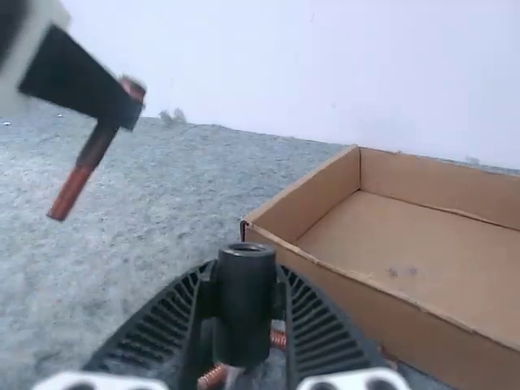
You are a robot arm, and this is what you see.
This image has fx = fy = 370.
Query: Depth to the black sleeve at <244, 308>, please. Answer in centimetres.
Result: Its depth is about 11.6 centimetres.
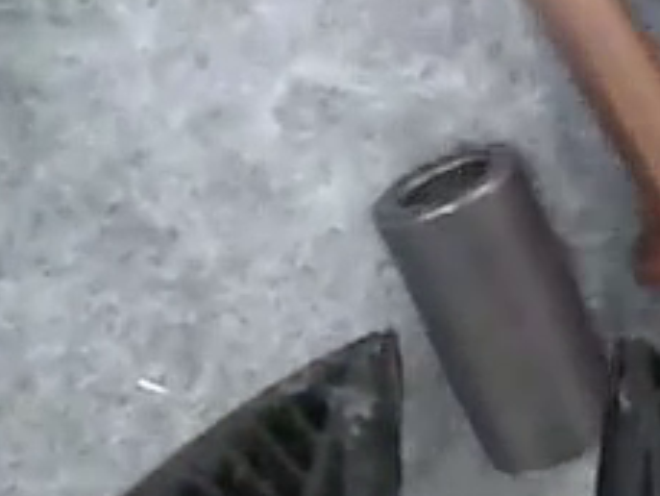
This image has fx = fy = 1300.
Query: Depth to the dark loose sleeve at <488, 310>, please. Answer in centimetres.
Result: Its depth is about 14.6 centimetres.
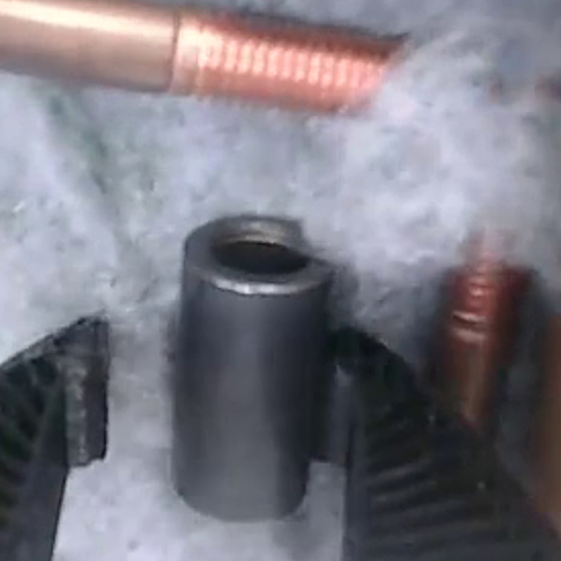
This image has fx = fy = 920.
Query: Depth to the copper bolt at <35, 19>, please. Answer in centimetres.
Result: Its depth is about 9.7 centimetres.
